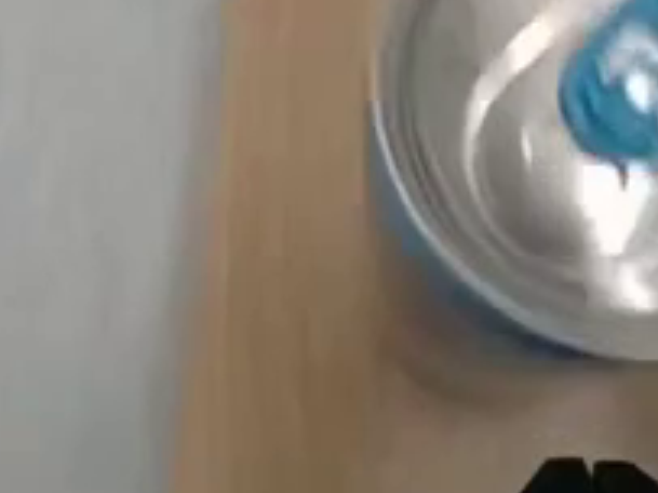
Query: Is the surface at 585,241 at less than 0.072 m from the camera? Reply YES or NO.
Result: NO
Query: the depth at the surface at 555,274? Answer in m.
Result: Depth: 0.096 m.
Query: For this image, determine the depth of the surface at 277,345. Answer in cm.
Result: Depth: 22.9 cm.
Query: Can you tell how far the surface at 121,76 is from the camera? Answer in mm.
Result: 288 mm or so.
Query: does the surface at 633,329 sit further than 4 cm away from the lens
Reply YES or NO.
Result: YES
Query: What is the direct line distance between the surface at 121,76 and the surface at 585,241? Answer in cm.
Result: Estimated: 21.0 cm.
